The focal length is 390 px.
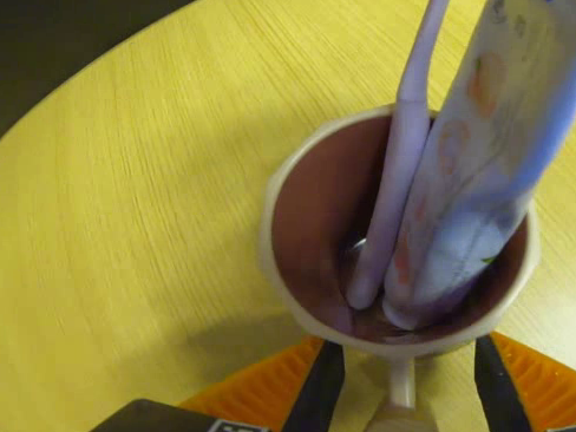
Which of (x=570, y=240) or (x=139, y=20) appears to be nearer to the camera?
(x=570, y=240)

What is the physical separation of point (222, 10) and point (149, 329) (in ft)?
0.931

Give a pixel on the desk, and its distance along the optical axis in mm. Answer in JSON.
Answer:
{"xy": [132, 189], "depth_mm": 248}

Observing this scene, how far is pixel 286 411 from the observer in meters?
0.098

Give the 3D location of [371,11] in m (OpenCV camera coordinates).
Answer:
(0.053, -0.175, 0.242)

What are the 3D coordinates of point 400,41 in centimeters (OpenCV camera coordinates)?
(7.1, -13.6, 22.5)

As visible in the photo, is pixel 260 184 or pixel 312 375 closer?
pixel 312 375

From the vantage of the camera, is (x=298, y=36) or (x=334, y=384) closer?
(x=334, y=384)

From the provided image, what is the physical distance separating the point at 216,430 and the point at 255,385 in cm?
3.4

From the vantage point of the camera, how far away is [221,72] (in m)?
0.258

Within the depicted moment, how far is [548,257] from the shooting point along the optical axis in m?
0.161

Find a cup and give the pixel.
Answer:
(321, 214)

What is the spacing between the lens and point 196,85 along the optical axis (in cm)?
26.1

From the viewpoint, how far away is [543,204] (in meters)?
0.169

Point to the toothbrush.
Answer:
(421, 83)

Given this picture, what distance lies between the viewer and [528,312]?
0.514 feet

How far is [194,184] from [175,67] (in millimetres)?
119

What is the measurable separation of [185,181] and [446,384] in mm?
199

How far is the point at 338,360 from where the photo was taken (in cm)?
13.9

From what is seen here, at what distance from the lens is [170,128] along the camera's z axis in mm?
255
